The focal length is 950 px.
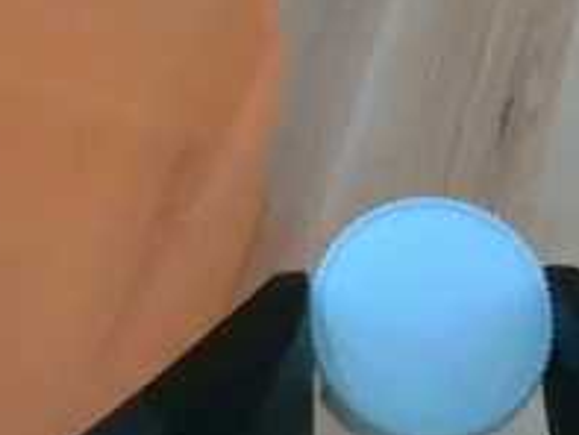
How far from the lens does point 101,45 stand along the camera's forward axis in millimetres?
195

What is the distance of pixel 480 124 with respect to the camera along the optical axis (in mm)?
213

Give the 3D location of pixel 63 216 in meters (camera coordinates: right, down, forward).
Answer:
(-0.049, -0.001, 0.210)

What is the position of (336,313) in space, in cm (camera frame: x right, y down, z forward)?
(0.5, 1.0, 10.1)

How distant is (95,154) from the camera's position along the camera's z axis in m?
0.21

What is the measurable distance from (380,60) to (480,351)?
0.435ft

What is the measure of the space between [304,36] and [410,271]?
132 mm

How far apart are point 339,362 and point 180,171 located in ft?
0.39

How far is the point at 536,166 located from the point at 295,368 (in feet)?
0.45

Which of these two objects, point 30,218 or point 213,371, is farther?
point 30,218

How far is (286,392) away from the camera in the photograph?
82 mm

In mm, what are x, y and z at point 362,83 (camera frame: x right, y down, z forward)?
(17, -31, 219)

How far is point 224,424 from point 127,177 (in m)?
0.15

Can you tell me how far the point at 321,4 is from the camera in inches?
8.93

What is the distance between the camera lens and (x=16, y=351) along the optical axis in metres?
0.20

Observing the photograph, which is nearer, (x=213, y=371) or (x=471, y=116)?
(x=213, y=371)

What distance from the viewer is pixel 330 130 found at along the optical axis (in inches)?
8.47

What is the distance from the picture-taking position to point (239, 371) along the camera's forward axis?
80 millimetres

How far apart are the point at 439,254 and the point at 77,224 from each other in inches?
4.87

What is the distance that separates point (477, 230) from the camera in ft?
0.33
